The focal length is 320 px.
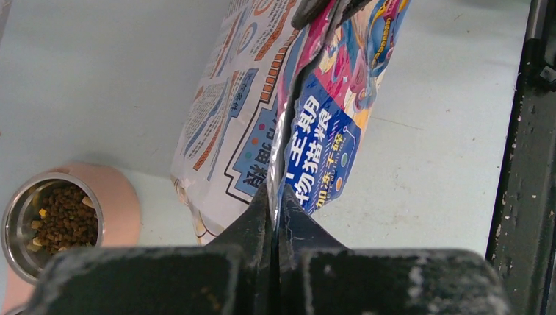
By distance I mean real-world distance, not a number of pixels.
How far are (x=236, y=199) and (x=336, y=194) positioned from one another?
0.114m

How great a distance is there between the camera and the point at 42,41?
45.8 centimetres

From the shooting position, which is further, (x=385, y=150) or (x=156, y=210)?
(x=156, y=210)

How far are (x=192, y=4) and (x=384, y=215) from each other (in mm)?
375

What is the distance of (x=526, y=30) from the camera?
0.371 m

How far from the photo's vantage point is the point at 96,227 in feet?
1.317

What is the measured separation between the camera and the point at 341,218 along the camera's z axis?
38.4cm

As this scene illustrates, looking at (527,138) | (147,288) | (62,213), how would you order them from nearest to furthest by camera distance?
1. (147,288)
2. (527,138)
3. (62,213)

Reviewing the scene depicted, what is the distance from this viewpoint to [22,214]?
1.293 ft

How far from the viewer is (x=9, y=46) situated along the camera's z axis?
466mm

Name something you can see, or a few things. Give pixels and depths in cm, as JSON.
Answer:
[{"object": "pink feeder", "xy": [120, 202], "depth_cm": 39.4}]

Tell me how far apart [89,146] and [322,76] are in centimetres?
38.5

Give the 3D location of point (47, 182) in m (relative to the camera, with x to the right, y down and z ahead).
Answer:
(-0.283, 0.030, 0.388)

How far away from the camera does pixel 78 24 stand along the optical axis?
0.452 m

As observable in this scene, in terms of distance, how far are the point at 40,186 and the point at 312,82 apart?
39.0 cm

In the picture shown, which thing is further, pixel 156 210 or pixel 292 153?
pixel 156 210

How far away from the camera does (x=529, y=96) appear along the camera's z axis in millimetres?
363

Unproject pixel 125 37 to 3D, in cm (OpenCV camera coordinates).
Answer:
(-21.4, -16.9, 44.0)
